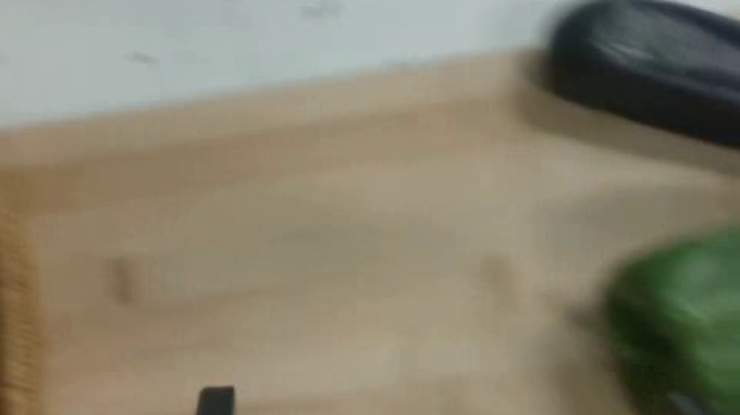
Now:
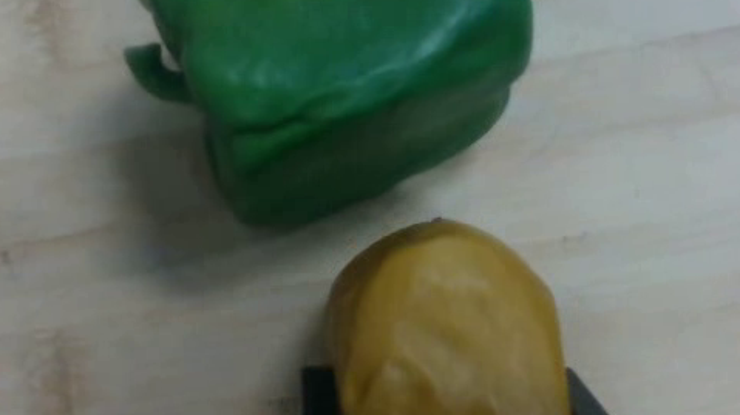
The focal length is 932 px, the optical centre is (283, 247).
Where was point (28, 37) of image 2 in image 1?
[485, 288]
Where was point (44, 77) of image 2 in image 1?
[497, 317]
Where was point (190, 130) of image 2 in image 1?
[605, 361]
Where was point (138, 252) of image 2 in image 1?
out of view
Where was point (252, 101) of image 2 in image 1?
[721, 382]
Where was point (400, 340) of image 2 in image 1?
out of view
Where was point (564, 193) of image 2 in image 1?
out of view
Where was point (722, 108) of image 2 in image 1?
out of view
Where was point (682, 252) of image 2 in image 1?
out of view
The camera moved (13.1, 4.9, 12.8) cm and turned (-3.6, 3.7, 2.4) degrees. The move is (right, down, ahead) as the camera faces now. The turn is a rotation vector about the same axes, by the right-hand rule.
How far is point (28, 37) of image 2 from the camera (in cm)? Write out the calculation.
Same point in image 1: (485, 288)
Lens distortion: small
Corrected for the turn = (485, 288) rotated by (3.6, -3.7, -2.4) degrees = (423, 222)
Shift in x = 423 - 28 = 395 px
Pixels from centre = 423 - 283 = 140 px
Depth = (focal length × move right - pixels from centre × move ahead) / shift = (932 × 13.1 - 140 × 12.8) / 395 = (12209.2 - 1792) / 395 = 10417.2 / 395 = 26.4 cm
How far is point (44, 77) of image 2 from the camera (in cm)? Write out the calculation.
Same point in image 1: (497, 317)
Lens distortion: small
Corrected for the turn = (497, 317) rotated by (3.6, -3.7, -2.4) degrees = (436, 250)
Shift in x = 436 - 44 = 392 px
Pixels from centre = 436 - 283 = 153 px
Depth = (focal length × move right - pixels from centre × move ahead) / shift = (932 × 13.1 - 153 × 12.8) / 392 = (12209.2 - 1958.4) / 392 = 10250.8 / 392 = 26.1 cm
